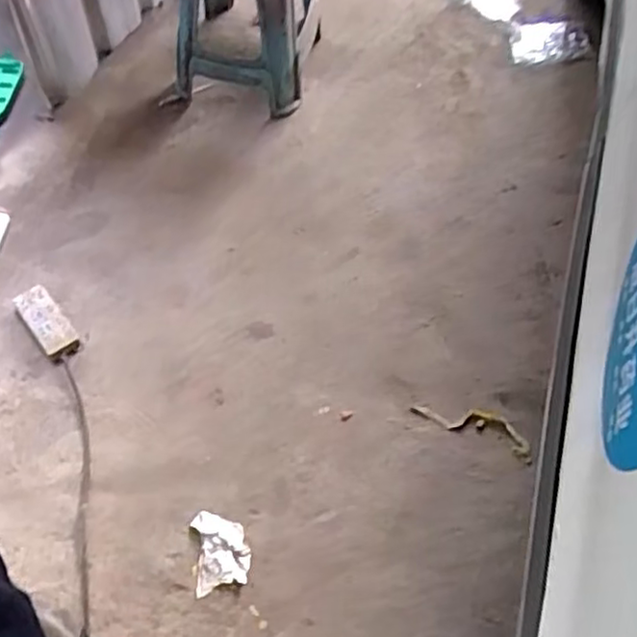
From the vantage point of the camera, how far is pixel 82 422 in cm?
148.6

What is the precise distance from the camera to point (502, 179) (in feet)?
6.280

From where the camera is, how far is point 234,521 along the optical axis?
1386 millimetres

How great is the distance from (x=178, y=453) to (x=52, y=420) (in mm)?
322

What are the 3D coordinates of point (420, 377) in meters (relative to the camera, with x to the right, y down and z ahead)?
(0.233, 0.136, 1.595)

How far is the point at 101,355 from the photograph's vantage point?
5.170ft

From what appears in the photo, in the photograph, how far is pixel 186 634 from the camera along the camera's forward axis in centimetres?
127.6

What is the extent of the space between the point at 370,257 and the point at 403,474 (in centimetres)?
58.5

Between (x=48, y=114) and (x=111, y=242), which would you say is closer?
(x=111, y=242)

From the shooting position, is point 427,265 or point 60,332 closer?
point 60,332

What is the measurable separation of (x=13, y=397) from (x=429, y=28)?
5.713 ft

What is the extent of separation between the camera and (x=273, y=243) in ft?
5.829

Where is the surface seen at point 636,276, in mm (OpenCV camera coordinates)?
(404, -53, 888)

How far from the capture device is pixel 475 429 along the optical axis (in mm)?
1512

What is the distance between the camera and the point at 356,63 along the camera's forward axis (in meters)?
2.248

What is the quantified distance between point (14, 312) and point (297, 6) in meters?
1.429

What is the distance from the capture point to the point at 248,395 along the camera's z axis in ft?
5.063

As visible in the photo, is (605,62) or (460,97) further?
(460,97)

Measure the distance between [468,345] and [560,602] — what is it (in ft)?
2.652

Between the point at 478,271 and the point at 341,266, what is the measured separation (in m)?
0.344

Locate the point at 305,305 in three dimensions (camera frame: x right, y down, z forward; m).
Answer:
(-0.032, -0.032, 1.683)

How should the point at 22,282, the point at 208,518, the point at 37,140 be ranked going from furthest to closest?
the point at 37,140
the point at 22,282
the point at 208,518

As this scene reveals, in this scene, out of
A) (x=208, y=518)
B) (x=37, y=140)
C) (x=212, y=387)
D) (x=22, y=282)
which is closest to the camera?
(x=208, y=518)
